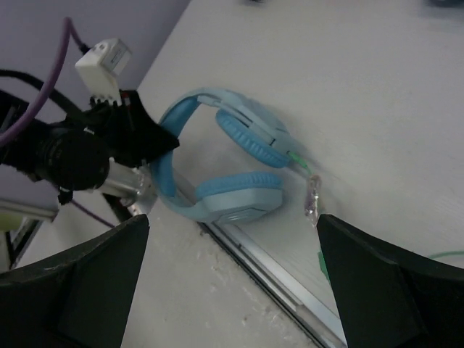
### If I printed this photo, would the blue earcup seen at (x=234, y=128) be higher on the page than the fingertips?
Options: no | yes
yes

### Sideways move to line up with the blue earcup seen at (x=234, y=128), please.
0.1 inches to the right

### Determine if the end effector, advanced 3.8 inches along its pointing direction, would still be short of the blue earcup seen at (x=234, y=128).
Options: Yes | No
Yes

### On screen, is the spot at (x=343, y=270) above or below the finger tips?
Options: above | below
below

